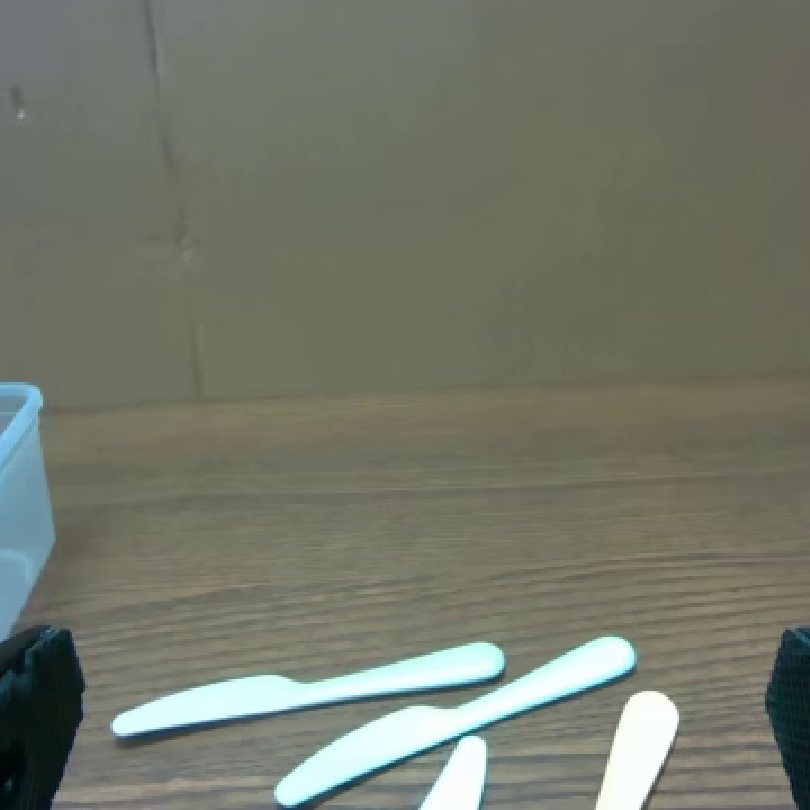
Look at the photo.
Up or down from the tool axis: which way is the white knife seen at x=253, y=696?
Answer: down
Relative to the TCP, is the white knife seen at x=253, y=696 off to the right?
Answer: No
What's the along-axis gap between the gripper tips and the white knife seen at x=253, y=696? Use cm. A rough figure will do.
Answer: 17
